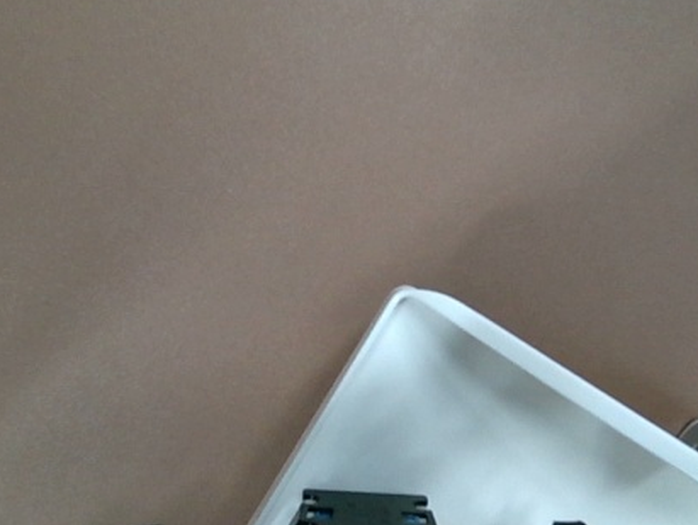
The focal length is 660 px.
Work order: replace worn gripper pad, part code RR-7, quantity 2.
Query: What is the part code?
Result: The part code is RR-7.
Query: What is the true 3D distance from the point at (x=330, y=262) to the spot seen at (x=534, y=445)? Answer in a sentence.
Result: I'd say 0.099 meters.
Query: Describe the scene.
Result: A white, shallow tray-like object with a raised rim sits on a plain brown surface, with one corner pointing up into the view. Black parts, probably of the gripper, show at the bottom edge, and a bit of something shiny is just visible at the right edge. Soft shadows fall across the surface.
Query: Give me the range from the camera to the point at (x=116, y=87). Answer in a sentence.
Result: It's about 0.233 meters away.
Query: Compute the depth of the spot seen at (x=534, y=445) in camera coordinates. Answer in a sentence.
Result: The camera is 0.229 meters from the spot seen at (x=534, y=445).
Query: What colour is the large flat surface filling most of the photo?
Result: It is brown.
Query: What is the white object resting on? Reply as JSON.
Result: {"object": "white tray", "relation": "on", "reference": "brown surface"}
